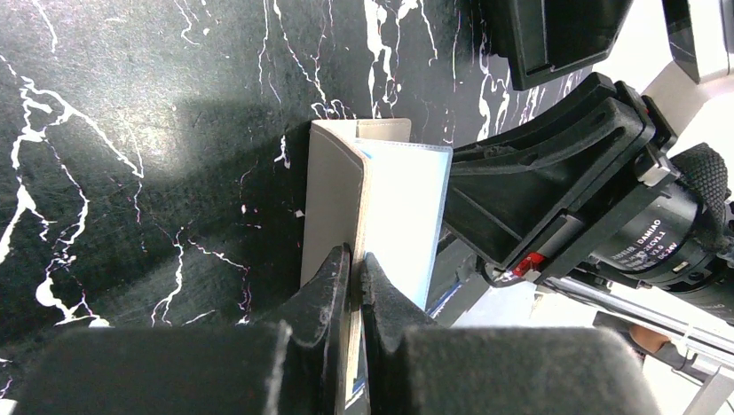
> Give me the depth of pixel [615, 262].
It's 20.3 cm away.
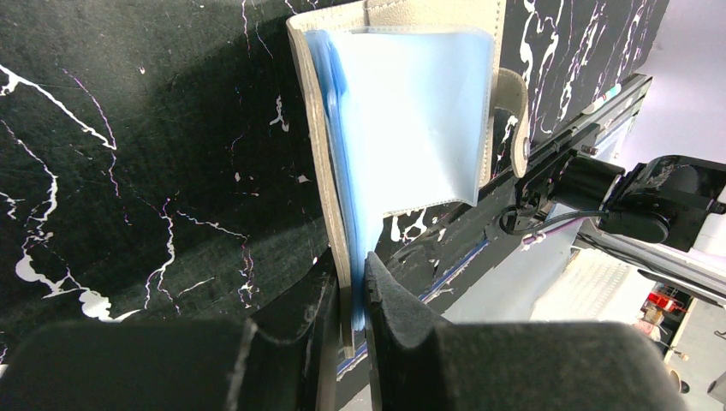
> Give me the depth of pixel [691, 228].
It's 34.1 cm away.
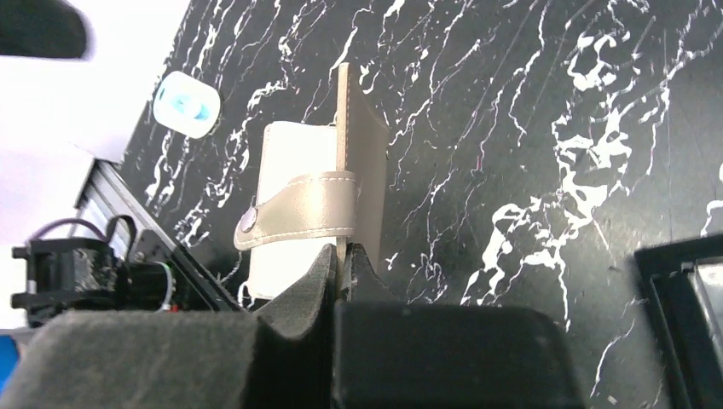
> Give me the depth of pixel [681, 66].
It's 22.9 cm away.
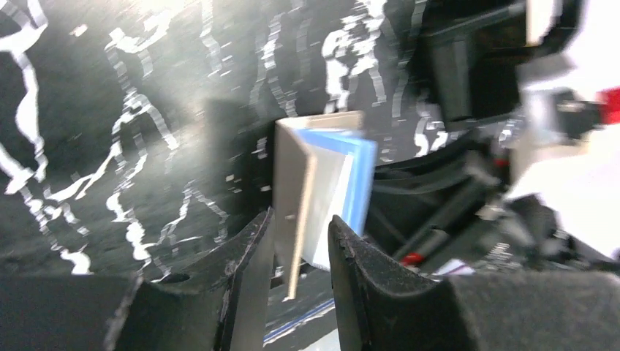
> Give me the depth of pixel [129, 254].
It's 20.5 cm away.
